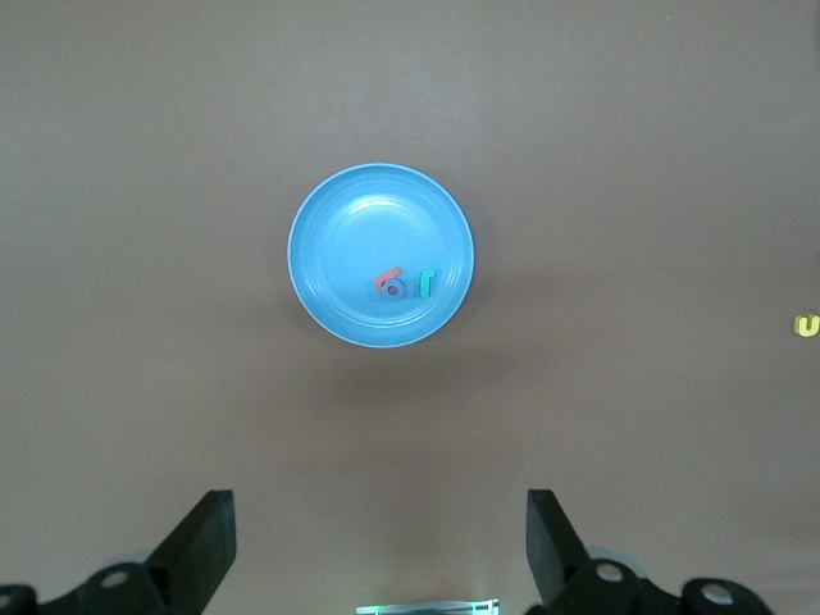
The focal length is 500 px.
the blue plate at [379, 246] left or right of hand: Left.
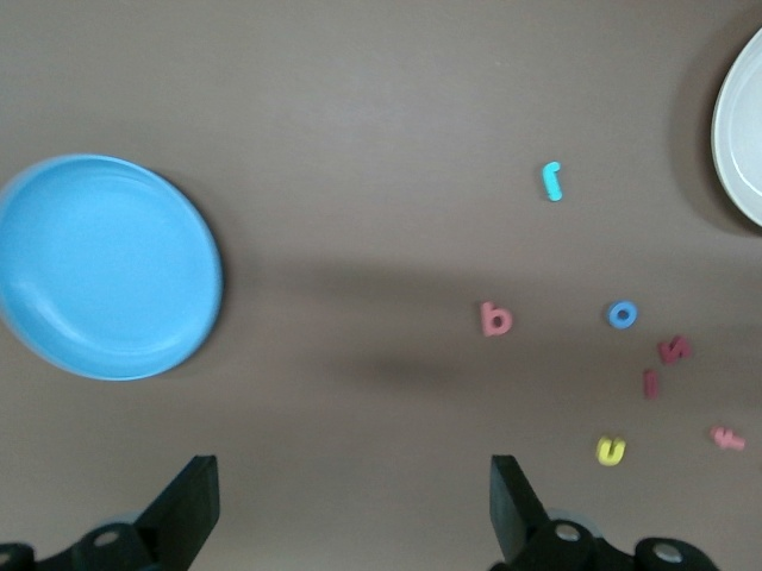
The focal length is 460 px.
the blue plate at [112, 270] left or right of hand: Left.
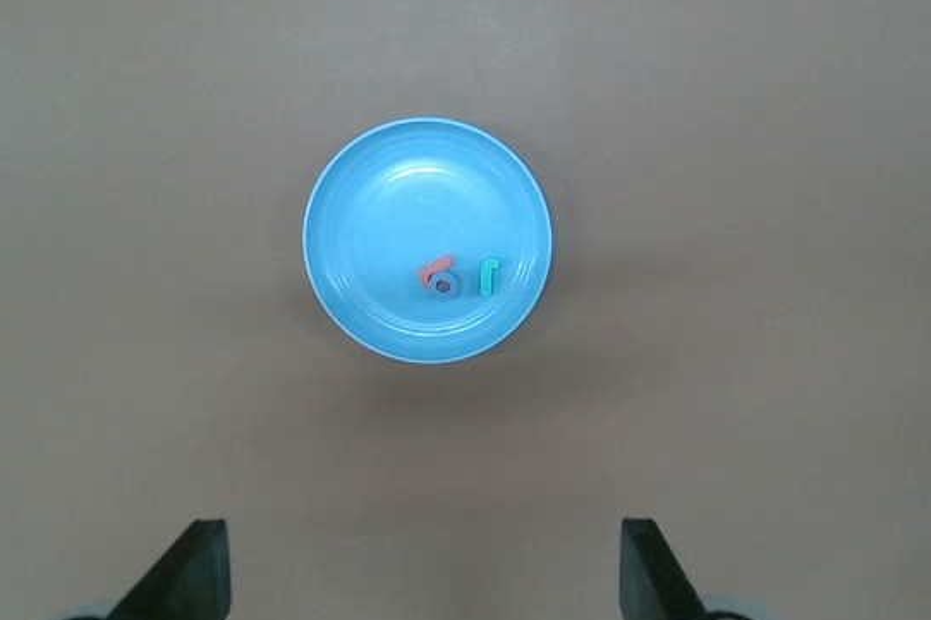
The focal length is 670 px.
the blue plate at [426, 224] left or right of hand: Left.
